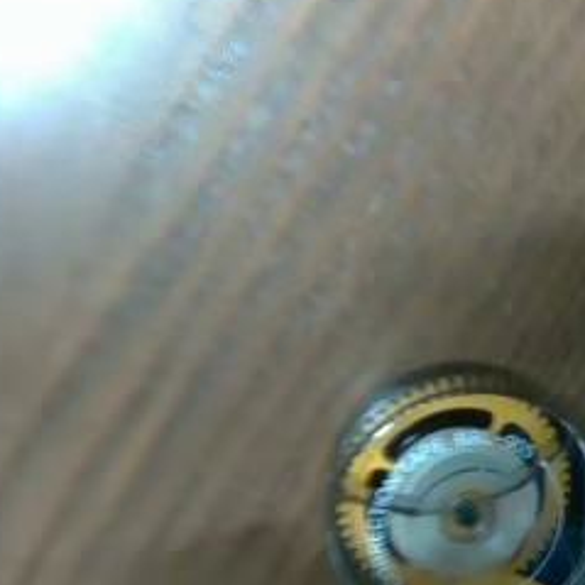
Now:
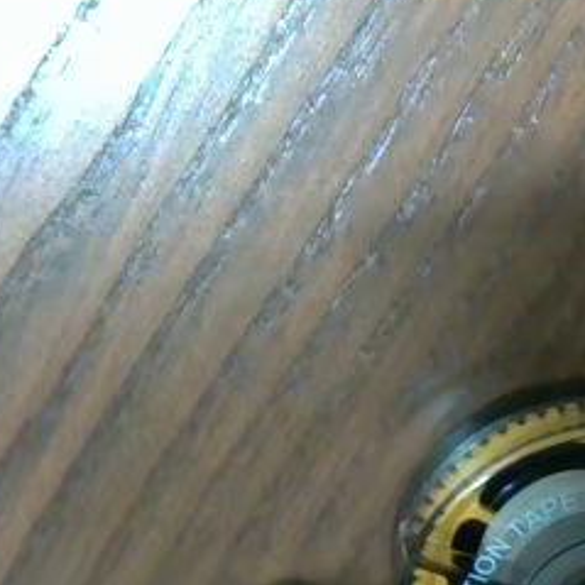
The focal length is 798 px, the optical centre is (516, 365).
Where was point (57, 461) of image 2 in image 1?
[152, 421]
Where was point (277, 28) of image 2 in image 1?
[307, 118]
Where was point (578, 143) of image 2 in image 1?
[511, 190]
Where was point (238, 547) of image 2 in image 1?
[279, 481]
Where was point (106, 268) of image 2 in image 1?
[191, 284]
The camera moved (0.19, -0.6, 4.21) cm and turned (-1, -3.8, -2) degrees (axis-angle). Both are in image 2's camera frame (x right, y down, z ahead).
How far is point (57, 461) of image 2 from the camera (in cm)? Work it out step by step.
Same point in image 1: (152, 421)
Lens distortion: small
Corrected for the turn = (152, 421) rotated by (1, 3.8, 2) degrees = (213, 394)
Parallax in x = 213 - 57 = 156 px
Pixels from centre = 213 - 516 = -303 px
Depth = (focal length · move right - pixels from centre · move ahead) / parallax = (798 · 0.19 - (-303) · 4.21) / 156 = (151.62 - (-1275.63)) / 156 = 1427.25 / 156 = 9.1 cm
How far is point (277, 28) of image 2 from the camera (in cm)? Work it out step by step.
Same point in image 1: (307, 118)
Lens distortion: small
Corrected for the turn = (307, 118) rotated by (1, 3.8, 2) degrees = (371, 100)
Parallax in x = 371 - 277 = 94 px
Pixels from centre = 371 - 516 = -145 px
Depth = (focal length · move right - pixels from centre · move ahead) / parallax = (798 · 0.19 - (-145) · 4.21) / 94 = (151.62 - (-610.45)) / 94 = 762.07 / 94 = 8.1 cm
